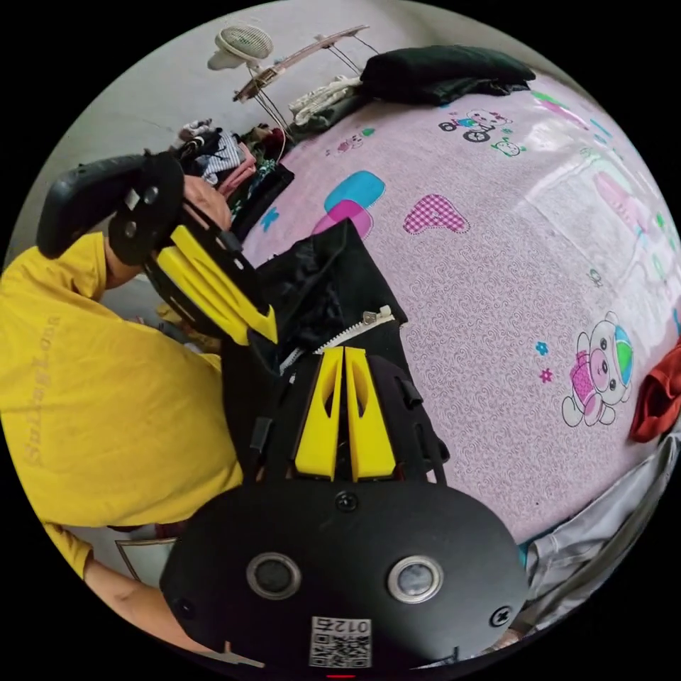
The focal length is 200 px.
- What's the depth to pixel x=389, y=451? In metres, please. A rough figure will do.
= 0.06
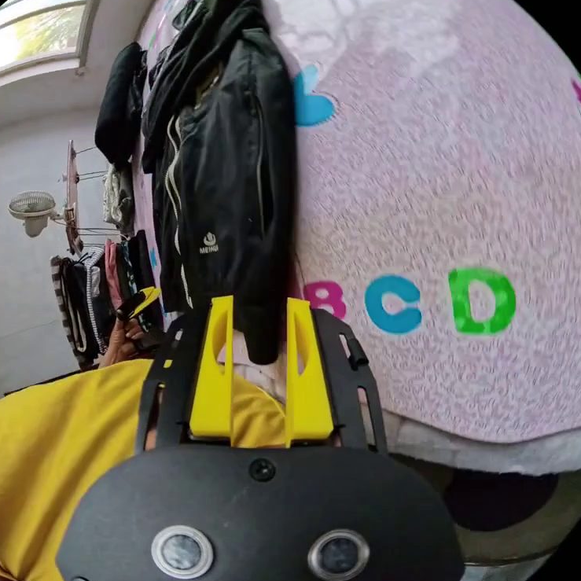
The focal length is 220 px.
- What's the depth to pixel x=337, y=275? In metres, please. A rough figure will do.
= 0.16
